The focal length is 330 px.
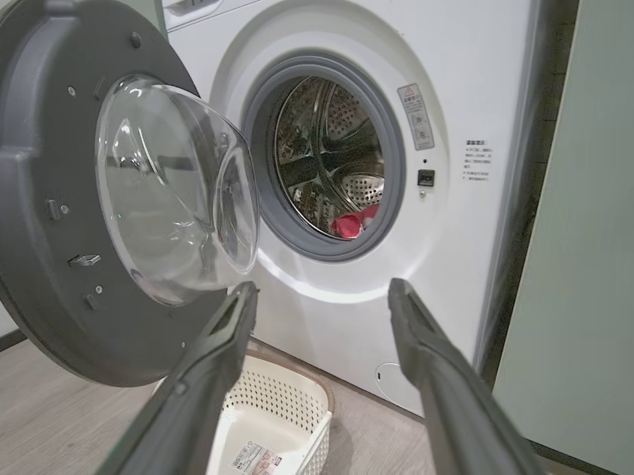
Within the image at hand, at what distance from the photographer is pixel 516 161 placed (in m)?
0.363

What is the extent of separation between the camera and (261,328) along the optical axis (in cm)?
82.6

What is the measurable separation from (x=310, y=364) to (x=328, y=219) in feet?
1.147

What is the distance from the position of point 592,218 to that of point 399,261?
0.251m

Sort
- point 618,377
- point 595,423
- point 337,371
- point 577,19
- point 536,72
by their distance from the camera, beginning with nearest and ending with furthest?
1. point 577,19
2. point 536,72
3. point 618,377
4. point 595,423
5. point 337,371

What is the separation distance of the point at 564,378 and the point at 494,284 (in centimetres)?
16.3

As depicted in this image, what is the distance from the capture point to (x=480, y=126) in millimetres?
363

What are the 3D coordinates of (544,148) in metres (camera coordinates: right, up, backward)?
(0.255, 0.100, -0.350)

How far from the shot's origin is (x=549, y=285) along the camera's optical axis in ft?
1.282

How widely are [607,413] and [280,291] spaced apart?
1.882ft

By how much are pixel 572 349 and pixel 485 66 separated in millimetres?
370

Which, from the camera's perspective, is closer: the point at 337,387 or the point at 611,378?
the point at 611,378

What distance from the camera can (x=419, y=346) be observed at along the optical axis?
0.255 feet

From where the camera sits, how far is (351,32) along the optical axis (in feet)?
1.376

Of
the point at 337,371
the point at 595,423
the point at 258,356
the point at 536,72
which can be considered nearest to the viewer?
the point at 536,72

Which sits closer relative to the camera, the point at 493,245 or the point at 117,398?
the point at 493,245

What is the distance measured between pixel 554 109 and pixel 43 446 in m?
1.048

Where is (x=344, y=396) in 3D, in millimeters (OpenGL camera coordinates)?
(61, -349, -696)

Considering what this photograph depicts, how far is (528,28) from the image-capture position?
1.011ft

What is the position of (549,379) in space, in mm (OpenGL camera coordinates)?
(327, -200, -437)

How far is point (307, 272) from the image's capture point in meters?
0.662

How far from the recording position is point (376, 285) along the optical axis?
1.845ft

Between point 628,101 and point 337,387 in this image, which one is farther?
point 337,387
